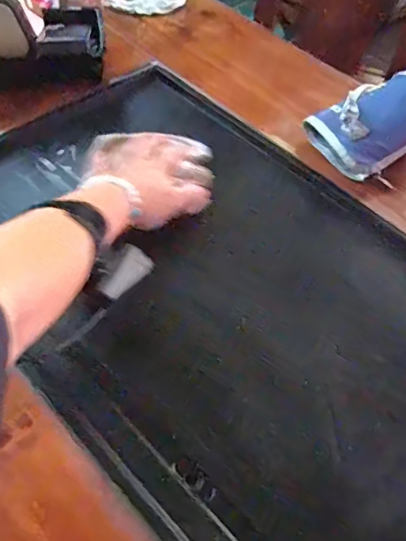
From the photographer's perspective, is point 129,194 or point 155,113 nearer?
point 129,194

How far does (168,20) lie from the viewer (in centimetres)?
78.3

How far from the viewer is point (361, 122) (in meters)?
0.56

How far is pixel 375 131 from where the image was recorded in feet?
1.83

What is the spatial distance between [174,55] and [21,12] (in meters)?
0.22

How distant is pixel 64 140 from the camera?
25.19 inches

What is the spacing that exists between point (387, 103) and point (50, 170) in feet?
1.36

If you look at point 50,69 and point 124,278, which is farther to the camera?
point 50,69

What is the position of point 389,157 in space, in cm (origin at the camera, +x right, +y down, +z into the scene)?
(21.9, -13.3, 56.8)

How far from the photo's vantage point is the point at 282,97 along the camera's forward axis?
2.536 feet

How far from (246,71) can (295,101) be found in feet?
0.30

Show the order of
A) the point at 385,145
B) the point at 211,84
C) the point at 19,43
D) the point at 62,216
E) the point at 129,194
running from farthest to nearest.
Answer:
the point at 211,84, the point at 19,43, the point at 385,145, the point at 129,194, the point at 62,216

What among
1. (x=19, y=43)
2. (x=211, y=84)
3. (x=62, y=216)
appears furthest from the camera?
(x=211, y=84)

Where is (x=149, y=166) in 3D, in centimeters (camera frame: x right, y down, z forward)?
(-6.1, -12.0, 56.3)

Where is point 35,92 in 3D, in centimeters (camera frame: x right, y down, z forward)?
(-22.3, -23.8, 66.2)

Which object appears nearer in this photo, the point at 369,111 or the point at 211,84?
the point at 369,111

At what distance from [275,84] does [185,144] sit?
0.27 m

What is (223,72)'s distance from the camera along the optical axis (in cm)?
76.5

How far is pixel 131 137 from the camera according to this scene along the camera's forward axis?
0.62 meters

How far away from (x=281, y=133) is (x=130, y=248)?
410 millimetres

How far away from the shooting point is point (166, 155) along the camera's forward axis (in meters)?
0.58

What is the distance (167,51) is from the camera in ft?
2.42

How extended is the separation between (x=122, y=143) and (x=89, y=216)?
0.796 feet
